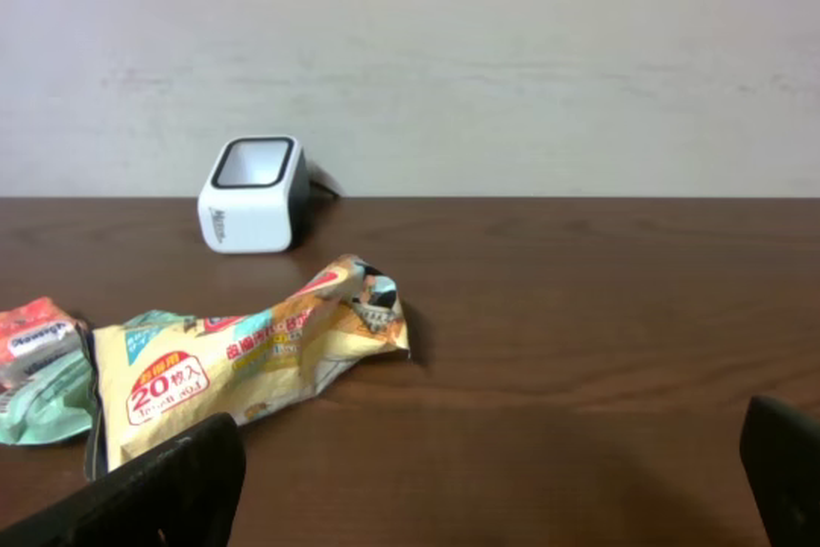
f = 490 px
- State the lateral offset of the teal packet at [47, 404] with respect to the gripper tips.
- 25.2 cm left.
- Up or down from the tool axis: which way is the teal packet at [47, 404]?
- Down.
